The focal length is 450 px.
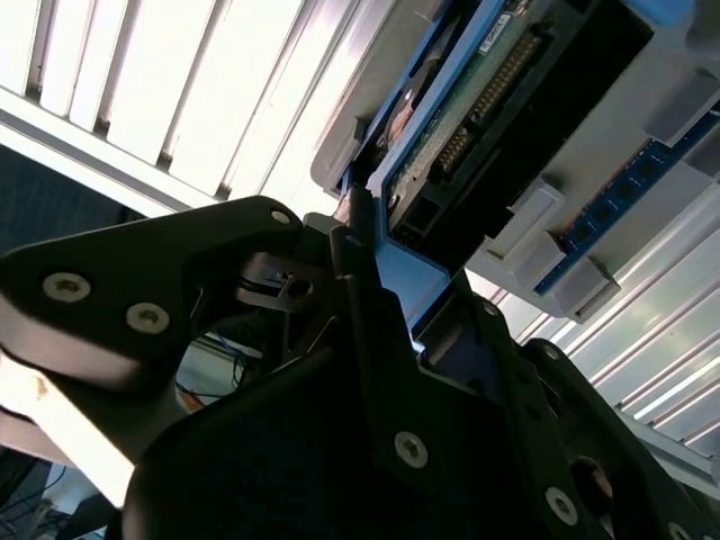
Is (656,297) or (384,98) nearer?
(384,98)

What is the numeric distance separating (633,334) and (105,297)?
14.10 inches

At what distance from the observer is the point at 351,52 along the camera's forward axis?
23.8cm

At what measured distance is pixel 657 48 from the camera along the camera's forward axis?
222mm

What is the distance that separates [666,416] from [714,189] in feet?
0.687

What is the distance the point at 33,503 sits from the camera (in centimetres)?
176.1

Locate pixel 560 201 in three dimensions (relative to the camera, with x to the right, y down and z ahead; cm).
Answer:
(11.7, -3.7, 25.7)

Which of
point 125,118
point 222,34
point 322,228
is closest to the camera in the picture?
point 322,228

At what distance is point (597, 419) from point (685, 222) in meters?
0.239

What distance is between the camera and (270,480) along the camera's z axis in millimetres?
60

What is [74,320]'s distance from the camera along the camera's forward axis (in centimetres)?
6.5

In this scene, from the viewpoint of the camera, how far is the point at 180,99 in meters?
0.256

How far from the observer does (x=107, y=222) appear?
3.999 feet

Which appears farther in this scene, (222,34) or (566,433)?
(222,34)

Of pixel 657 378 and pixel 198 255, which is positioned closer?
pixel 198 255

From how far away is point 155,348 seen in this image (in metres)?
0.068

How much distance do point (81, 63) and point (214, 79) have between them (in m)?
0.075

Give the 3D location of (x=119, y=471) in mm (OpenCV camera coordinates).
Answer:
(-34, 29, 63)

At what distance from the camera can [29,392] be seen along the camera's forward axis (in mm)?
68

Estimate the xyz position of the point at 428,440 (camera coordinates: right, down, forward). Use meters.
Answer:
(0.011, 0.028, 0.071)

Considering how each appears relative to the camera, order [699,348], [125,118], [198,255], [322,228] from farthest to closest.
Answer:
[699,348] > [125,118] > [322,228] > [198,255]

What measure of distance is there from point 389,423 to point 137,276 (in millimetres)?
50

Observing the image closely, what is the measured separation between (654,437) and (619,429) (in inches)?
14.32
